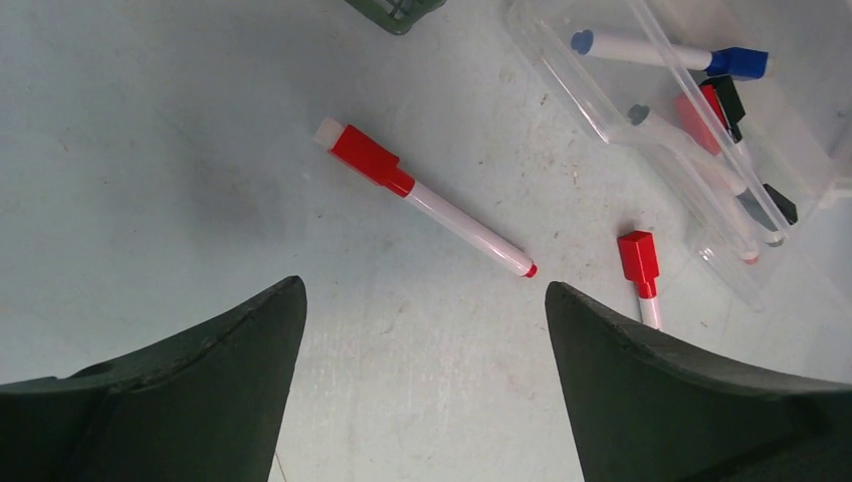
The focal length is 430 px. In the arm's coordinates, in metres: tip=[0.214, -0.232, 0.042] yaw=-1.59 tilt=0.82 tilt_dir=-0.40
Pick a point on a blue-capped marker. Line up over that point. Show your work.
Blue-capped marker: pixel (740, 62)
Spot straight below the gripper: (393, 274)
Offset right in the picture ≈ 0.164 m
Offset up in the picture ≈ 0.094 m
Picture right, in the arm's axes = (cos(yaw), sin(yaw)) = (cos(-1.59), sin(-1.59)) = (-0.019, -1.000)
Picture up, in the arm's axes = (-sin(yaw), cos(yaw)) = (1.000, -0.019)
Move = offset right × picture right + offset up × picture up = 0.164 × (-0.019, -1.000) + 0.094 × (1.000, -0.019) = (0.091, -0.166) m
Goal = tip + move = (0.214, -0.232) + (0.091, -0.166) = (0.305, -0.398) m
Length of the move = √(0.091² + (-0.166)²) = 0.189 m
Lined up before the move (within 0.02 m)? 0.189 ≥ 0.02, so no
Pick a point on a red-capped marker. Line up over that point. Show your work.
Red-capped marker: pixel (345, 141)
Spot straight below the gripper: (393, 274)
Offset right in the picture ≈ -0.021 m
Offset up in the picture ≈ 0.054 m
Picture right, in the arm's axes = (cos(yaw), sin(yaw)) = (cos(-1.59), sin(-1.59)) = (-0.019, -1.000)
Picture up, in the arm's axes = (-sin(yaw), cos(yaw)) = (1.000, -0.019)
Move = offset right × picture right + offset up × picture up = -0.021 × (-0.019, -1.000) + 0.054 × (1.000, -0.019) = (0.054, 0.020) m
Goal = tip + move = (0.214, -0.232) + (0.054, 0.020) = (0.268, -0.212) m
Length of the move = √(0.054² + 0.020²) = 0.058 m
Lined up before the move (within 0.02 m)? 0.058 ≥ 0.02, so no
